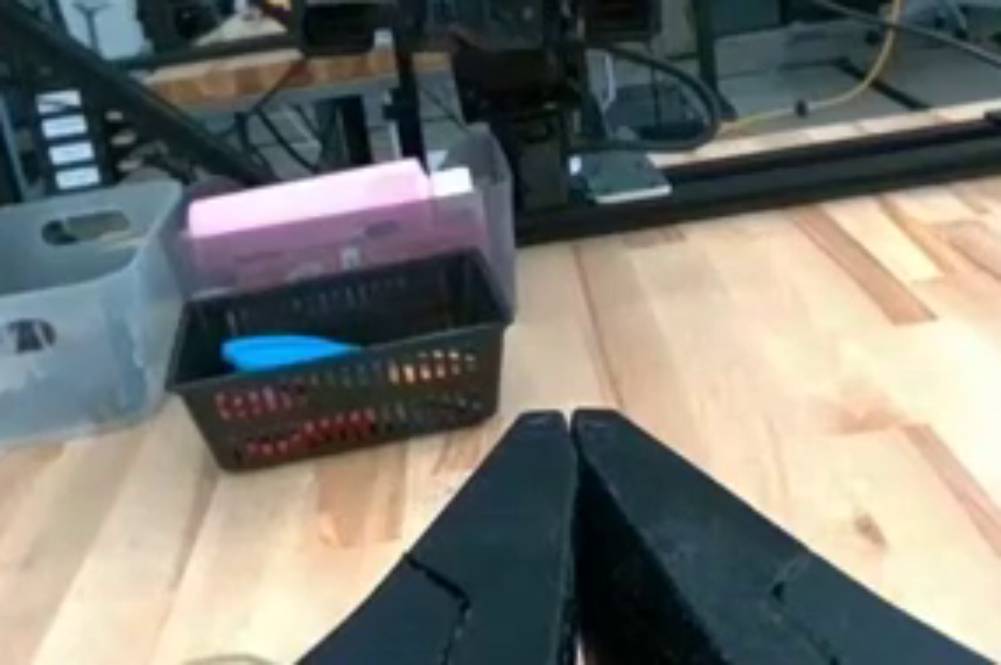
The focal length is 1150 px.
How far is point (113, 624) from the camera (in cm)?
42.5
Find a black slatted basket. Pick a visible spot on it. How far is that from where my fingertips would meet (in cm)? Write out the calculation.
Where the fingertips would meet: at (591, 472), depth ≈ 10.9 cm
Black slatted basket: at (390, 386), depth ≈ 51.0 cm
Forward = object depth - fingertip depth = 51.0 - 10.9 = 40.1 cm
Right of the fingertips ≈ -5.1 cm
Down from the fingertips ≈ 3.0 cm
Straight-line distance = √(forward² + right² + down²) = √(40.1² + (-5.1)² + 3.0²) = 40.5 cm
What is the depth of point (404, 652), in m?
0.062
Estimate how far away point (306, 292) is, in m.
0.592
